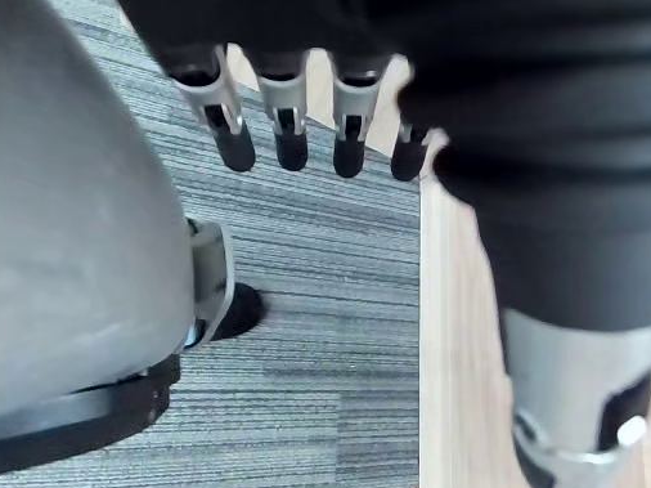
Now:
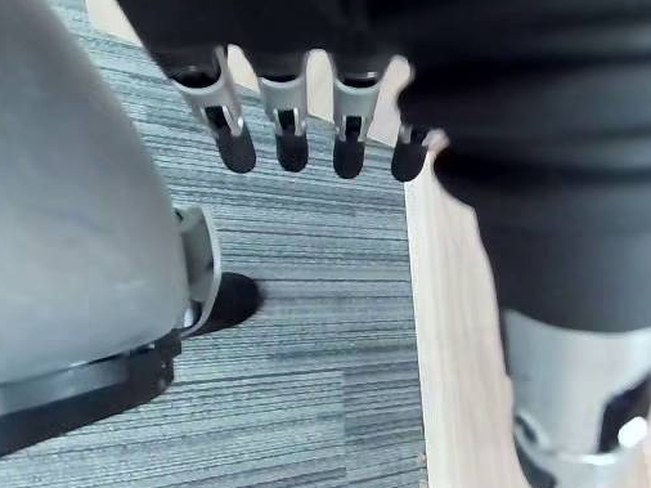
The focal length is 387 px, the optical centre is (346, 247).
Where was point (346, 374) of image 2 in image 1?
[344, 397]
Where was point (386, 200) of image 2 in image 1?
[400, 221]
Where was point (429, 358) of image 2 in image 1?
[430, 386]
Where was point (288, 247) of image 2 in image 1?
[297, 260]
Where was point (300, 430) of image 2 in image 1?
[290, 452]
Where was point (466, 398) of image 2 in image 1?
[466, 435]
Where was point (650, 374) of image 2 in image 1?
on the gripper
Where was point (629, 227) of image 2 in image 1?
on the gripper
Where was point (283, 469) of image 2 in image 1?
out of view
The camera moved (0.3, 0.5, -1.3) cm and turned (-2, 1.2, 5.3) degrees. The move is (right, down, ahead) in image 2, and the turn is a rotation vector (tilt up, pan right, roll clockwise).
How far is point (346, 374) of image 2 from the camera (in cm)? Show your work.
In image 1: (344, 397)
Lens distortion: small
Corrected for the turn = (344, 397) rotated by (2, -1.2, -5.3) degrees = (349, 382)
Parallax in y = 382 - 374 = 8 px, too small to triangulate
Depth by eye: about 51.1 cm
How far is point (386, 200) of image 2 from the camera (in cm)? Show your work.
In image 1: (400, 221)
Lens distortion: small
Corrected for the turn = (400, 221) rotated by (2, -1.2, -5.3) degrees = (389, 203)
Parallax in x = 389 - 386 = 3 px, too small to triangulate
Depth by eye: about 59.0 cm
